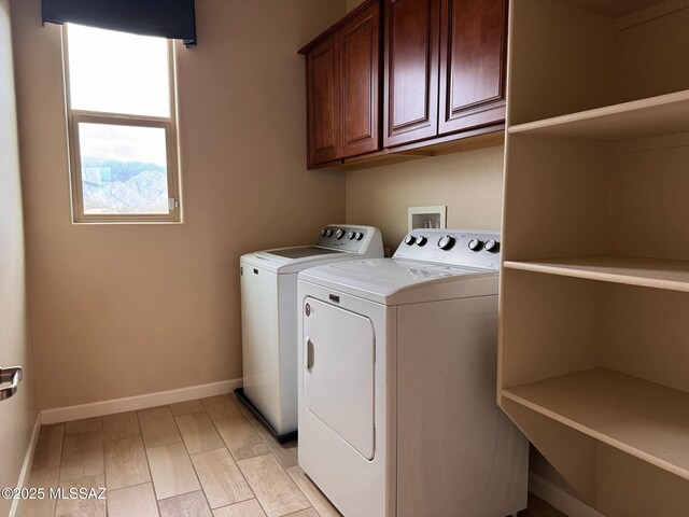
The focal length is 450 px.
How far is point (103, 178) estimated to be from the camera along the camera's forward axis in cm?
260

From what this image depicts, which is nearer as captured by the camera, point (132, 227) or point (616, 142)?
point (616, 142)

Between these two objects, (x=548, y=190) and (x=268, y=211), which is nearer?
(x=548, y=190)

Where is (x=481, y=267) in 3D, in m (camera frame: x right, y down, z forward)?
(0.53, 0.04, 1.75)

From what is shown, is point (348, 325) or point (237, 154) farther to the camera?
point (237, 154)

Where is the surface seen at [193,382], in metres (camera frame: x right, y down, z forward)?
(-0.95, 0.78, 2.86)

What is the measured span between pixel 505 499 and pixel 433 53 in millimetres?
1757

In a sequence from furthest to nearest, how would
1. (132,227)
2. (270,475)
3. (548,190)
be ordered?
(132,227) → (270,475) → (548,190)

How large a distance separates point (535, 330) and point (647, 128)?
2.15ft

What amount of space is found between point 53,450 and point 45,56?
200 centimetres

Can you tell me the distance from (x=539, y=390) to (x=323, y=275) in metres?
0.86

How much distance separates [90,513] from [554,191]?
2.06 metres

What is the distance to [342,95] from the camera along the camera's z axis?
8.32 ft

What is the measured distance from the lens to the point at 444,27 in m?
1.79

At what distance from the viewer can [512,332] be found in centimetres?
141

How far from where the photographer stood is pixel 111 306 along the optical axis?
8.58ft

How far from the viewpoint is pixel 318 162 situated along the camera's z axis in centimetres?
291

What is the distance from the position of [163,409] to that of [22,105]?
5.96 feet

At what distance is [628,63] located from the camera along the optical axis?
1442mm

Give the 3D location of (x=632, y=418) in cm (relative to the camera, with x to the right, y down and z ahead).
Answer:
(76, 42, 119)

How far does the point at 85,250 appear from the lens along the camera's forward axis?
8.28ft

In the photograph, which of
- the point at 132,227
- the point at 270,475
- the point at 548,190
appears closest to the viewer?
the point at 548,190

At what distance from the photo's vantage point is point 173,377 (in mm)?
2807
